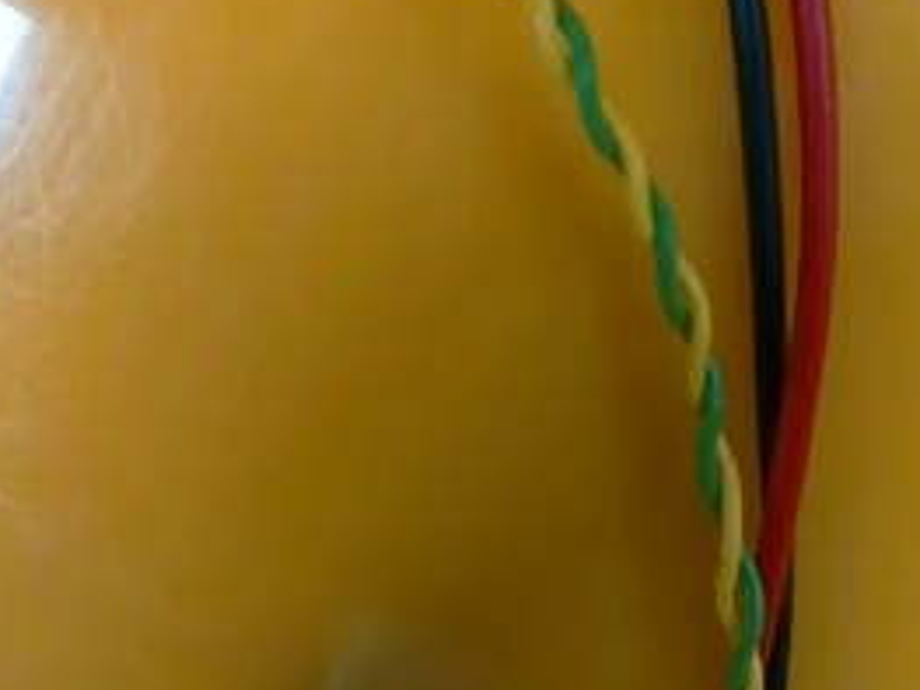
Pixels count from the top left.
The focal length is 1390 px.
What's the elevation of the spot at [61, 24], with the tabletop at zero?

Approximately 0.0 cm

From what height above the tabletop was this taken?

Approximately 7.1 cm

